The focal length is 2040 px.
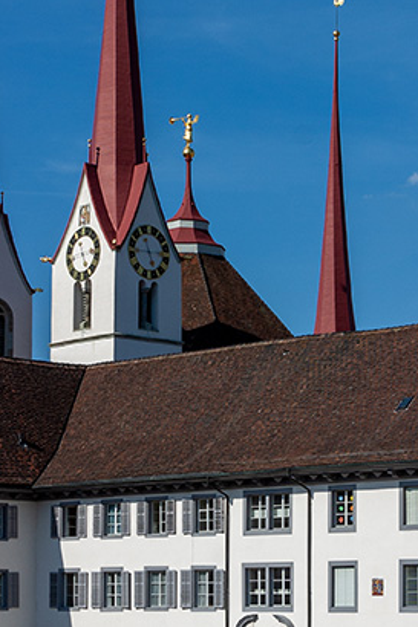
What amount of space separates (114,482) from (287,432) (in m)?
5.86

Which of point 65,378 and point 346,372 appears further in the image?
point 65,378

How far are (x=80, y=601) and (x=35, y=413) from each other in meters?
7.03

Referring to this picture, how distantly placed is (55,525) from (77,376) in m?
7.51

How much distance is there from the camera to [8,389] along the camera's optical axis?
64746 mm

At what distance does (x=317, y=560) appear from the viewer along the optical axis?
5290 centimetres

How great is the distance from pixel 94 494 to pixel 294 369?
23.4ft

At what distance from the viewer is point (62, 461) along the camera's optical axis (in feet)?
204

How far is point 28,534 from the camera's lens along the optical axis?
61.7 meters

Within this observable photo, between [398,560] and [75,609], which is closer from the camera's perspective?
[398,560]

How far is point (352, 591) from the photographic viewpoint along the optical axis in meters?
52.0

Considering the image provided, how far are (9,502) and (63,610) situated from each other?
3.61 metres

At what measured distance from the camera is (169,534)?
5739cm

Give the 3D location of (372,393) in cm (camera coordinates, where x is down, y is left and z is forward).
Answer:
(213, -435, 5428)

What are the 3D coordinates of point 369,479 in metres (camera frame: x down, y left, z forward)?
(4.21, -4.08, 51.88)

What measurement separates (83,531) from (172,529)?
3918 mm

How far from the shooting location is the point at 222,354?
202 ft

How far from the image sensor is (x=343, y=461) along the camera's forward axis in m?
52.1

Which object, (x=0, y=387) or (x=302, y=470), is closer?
(x=302, y=470)

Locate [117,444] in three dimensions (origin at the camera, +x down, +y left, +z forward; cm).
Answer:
(389, 273, 6077)

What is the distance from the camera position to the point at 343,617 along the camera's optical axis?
52.0 metres
